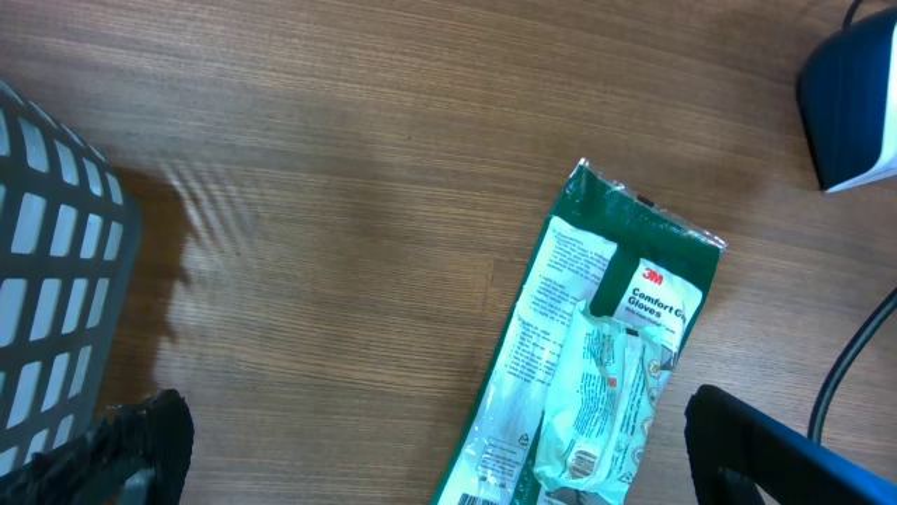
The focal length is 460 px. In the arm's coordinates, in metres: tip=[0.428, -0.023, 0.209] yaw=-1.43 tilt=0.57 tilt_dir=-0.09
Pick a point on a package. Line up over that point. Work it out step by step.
Package: pixel (624, 261)
Where the gripper would land: (401, 334)
Offset right in the picture ≈ 0.158 m
Offset up in the picture ≈ 0.052 m
Picture right, in the arm's axes = (cos(yaw), sin(yaw)) = (cos(-1.43), sin(-1.43)) = (0.140, -0.990)
Picture up, in the arm's axes = (-sin(yaw), cos(yaw)) = (0.990, 0.140)
Move = offset right · picture right + offset up · picture up = 0.158 · (0.140, -0.990) + 0.052 · (0.990, 0.140) = (0.074, -0.149) m
Target = tip + move = (0.428, -0.023) + (0.074, -0.149) = (0.502, -0.172) m
Distance to move = √(0.074² + (-0.149)²) = 0.166 m
Lined up before moving (within 0.02 m)? 0.166 ≥ 0.02, so no
